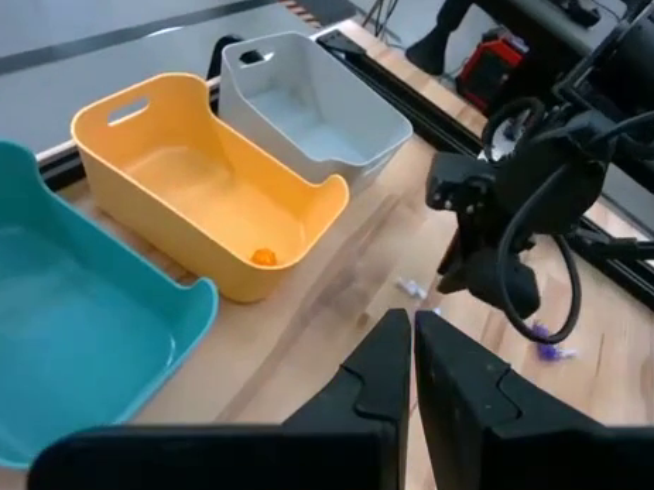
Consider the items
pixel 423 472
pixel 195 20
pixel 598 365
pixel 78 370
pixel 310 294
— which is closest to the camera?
pixel 78 370

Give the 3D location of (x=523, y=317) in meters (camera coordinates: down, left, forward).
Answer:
(0.057, -0.156, 0.348)

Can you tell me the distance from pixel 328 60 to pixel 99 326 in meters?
0.39

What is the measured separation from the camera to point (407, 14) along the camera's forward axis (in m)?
3.03

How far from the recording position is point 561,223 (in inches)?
11.72

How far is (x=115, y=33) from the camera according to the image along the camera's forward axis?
1.94 metres

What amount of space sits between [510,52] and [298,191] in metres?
2.49

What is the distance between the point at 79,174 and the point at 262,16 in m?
2.31

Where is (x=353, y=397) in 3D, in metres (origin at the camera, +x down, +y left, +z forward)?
(0.022, -0.004, 0.064)

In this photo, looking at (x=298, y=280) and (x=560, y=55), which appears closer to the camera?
(x=298, y=280)

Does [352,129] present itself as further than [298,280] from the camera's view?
Yes

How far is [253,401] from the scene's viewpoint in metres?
0.36

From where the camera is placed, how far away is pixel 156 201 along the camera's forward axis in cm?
34.1

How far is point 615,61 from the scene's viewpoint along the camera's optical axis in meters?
0.30

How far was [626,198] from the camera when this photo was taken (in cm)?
264.3

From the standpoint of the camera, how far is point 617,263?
2.061ft

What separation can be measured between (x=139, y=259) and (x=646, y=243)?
2.053 feet

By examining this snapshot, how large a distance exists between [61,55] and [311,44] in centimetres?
158.6

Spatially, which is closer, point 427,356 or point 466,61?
point 427,356

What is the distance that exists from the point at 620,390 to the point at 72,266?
1.897ft

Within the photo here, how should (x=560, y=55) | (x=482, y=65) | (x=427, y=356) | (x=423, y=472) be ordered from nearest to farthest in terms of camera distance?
1. (x=427, y=356)
2. (x=423, y=472)
3. (x=560, y=55)
4. (x=482, y=65)

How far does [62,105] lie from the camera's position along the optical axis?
161.8 cm

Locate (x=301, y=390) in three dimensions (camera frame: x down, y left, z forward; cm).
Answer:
(11.9, 2.0, 37.6)
